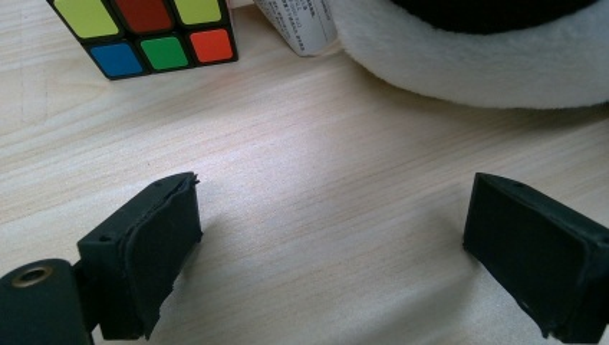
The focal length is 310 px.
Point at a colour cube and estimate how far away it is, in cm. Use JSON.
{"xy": [142, 38], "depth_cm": 11.6}
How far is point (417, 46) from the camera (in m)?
0.082
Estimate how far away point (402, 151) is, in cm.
11.5
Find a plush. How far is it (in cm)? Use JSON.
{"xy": [480, 53], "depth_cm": 7.5}
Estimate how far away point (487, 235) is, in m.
0.079
